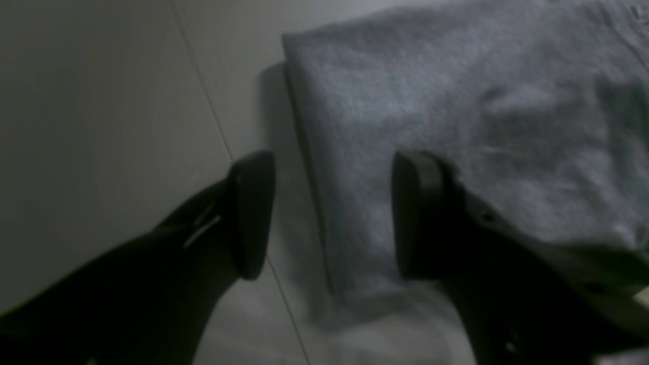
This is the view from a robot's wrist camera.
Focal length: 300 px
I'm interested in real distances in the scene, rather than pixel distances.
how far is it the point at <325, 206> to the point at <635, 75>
209 millimetres

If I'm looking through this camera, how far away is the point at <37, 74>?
267 millimetres

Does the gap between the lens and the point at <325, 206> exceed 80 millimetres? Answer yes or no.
Yes

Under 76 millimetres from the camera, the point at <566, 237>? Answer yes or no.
No

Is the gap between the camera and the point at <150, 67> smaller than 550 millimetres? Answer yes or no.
Yes

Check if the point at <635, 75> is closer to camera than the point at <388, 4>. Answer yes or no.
Yes

